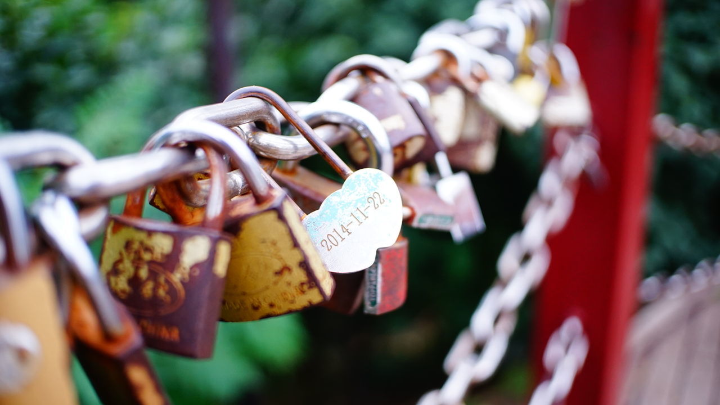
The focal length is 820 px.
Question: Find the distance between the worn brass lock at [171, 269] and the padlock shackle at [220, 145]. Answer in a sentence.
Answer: It comes to 3.6 centimeters.

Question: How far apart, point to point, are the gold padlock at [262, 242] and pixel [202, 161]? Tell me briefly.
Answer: Around 3.4 centimeters, point to point.

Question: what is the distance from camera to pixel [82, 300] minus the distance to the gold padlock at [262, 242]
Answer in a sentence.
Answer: I'd say -4.9 centimeters.

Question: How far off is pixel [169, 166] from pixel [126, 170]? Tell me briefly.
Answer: About 1.3 centimeters, straight-line.

